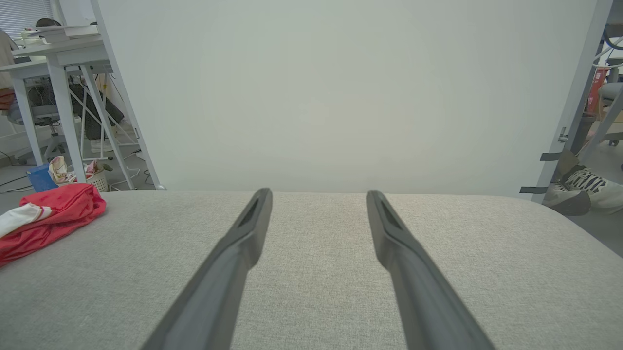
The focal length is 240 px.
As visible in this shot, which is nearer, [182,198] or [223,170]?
[182,198]

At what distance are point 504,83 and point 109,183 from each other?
2.013m

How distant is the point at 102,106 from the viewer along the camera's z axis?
1.273 metres

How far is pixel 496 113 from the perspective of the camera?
541mm

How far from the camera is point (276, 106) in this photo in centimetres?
64.1

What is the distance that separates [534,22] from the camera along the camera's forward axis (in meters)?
0.454

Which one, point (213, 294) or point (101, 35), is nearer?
point (213, 294)

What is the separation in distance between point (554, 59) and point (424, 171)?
1.151ft

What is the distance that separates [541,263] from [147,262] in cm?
51.4

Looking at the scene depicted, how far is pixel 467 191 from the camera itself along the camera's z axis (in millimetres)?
631

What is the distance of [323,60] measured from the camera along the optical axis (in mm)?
568

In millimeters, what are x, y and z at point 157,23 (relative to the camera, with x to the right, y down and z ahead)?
(-403, -397, 613)

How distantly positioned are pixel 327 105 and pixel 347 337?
0.510 m

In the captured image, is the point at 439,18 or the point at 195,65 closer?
the point at 439,18

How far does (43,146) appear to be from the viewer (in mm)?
2006

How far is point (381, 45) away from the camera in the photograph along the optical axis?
0.531 metres

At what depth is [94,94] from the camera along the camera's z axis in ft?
4.026

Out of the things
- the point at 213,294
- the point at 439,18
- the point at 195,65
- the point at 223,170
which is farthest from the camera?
the point at 223,170

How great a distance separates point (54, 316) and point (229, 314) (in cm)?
35.1

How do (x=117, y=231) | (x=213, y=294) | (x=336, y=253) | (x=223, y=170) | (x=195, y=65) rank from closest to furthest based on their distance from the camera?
(x=213, y=294), (x=336, y=253), (x=117, y=231), (x=195, y=65), (x=223, y=170)

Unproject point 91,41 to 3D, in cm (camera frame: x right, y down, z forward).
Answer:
(-73.7, -44.6, 76.7)

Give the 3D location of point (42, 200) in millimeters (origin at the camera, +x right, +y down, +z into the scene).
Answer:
(-491, 49, 414)

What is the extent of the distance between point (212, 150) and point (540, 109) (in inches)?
33.74
